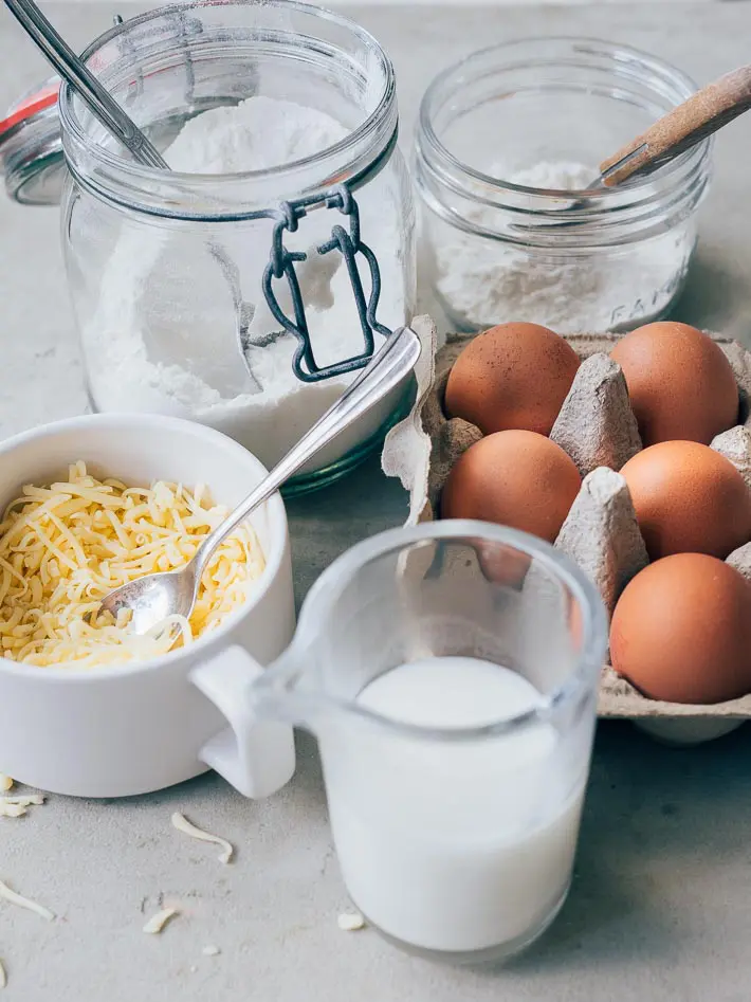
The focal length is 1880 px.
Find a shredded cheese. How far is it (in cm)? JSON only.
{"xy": [203, 836], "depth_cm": 58.4}
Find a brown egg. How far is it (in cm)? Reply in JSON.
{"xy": [513, 484], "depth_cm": 59.3}
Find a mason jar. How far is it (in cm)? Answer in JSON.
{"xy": [530, 182], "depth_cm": 75.8}
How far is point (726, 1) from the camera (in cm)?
97.7
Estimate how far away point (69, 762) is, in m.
0.572
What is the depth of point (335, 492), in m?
0.695
